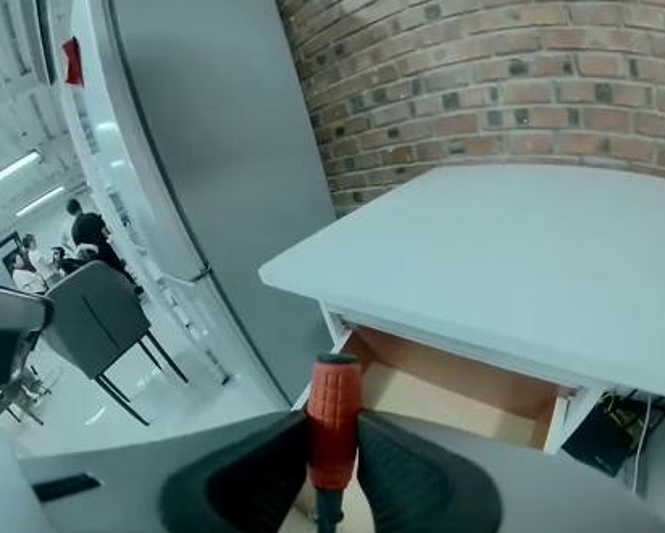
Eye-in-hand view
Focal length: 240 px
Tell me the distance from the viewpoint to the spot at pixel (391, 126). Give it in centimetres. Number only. 67.7
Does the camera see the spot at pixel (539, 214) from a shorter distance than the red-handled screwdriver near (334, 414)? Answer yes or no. no
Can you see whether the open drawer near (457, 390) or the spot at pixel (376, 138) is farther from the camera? spot at pixel (376, 138)
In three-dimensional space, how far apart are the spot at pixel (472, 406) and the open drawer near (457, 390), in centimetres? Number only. 3.3
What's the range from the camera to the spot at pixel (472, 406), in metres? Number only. 0.293
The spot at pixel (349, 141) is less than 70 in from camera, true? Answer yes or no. yes
